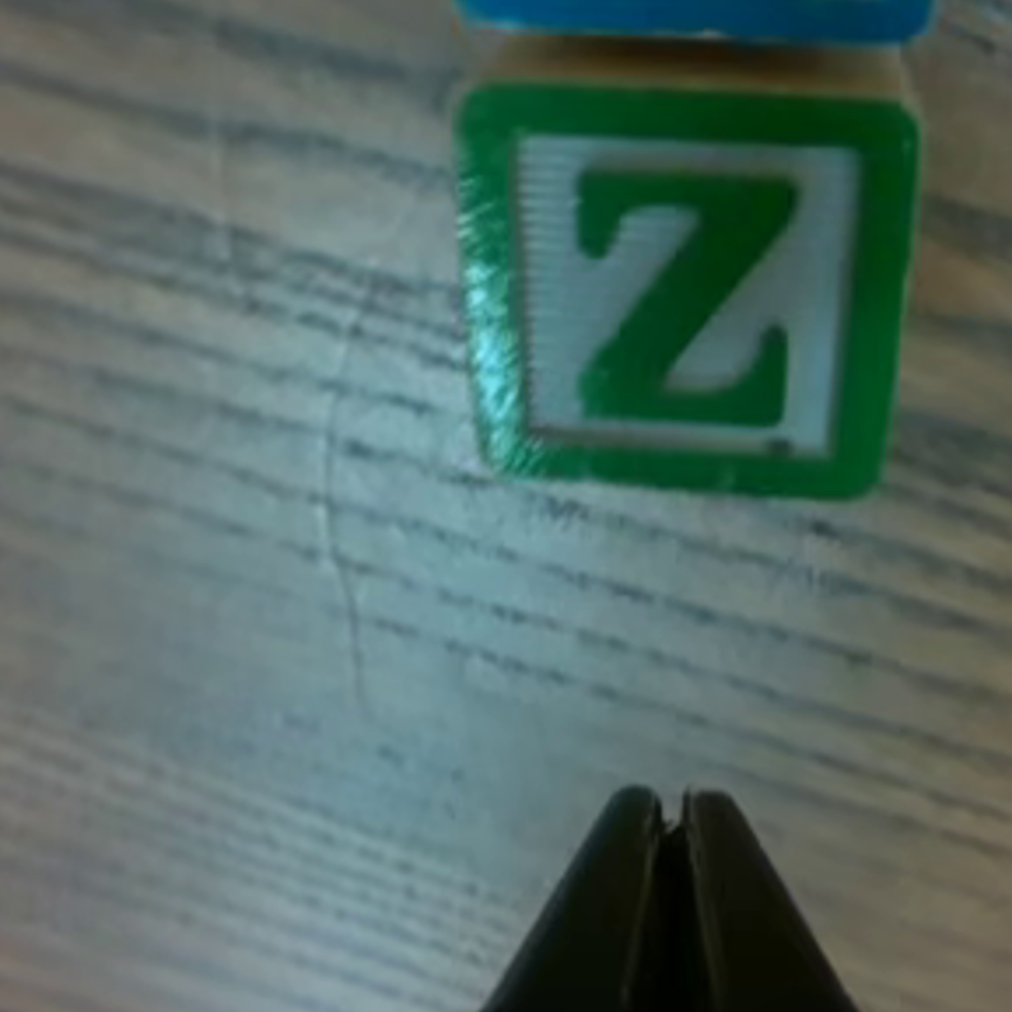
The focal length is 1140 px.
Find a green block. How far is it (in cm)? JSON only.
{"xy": [688, 180], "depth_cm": 7.4}
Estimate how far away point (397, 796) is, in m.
0.148
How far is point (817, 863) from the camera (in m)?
0.146
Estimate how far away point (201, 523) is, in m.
0.129
